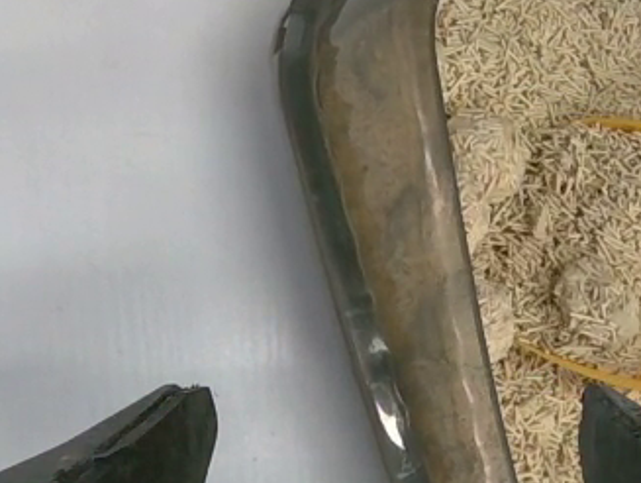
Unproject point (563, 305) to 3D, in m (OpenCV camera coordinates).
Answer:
(0.095, 0.025, 0.292)

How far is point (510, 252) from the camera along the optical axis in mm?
289

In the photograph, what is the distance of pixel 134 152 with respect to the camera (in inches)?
11.67

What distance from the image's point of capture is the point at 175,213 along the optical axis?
295mm

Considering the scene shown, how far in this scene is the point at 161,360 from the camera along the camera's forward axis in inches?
11.20

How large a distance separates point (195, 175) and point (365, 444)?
0.121 meters

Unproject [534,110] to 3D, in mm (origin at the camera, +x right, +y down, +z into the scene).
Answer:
(87, -53, 311)

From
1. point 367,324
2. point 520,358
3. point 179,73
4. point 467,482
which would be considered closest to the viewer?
point 467,482

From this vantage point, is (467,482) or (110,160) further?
(110,160)

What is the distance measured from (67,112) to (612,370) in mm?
227

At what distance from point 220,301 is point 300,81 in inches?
3.61

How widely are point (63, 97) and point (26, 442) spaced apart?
12.5 centimetres

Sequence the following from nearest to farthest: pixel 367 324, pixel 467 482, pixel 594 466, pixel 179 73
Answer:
1. pixel 594 466
2. pixel 467 482
3. pixel 367 324
4. pixel 179 73

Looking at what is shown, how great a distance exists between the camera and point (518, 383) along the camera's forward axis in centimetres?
28.3

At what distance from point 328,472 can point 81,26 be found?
0.625ft

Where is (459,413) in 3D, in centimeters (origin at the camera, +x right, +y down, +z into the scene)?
(4.0, 4.9, 21.3)

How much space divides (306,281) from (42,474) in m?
0.203

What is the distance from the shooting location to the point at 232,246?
29.6 cm

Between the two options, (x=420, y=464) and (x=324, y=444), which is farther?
(x=324, y=444)

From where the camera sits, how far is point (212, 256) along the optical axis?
0.294 metres

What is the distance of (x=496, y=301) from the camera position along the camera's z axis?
0.910 feet

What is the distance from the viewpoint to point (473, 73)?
306mm
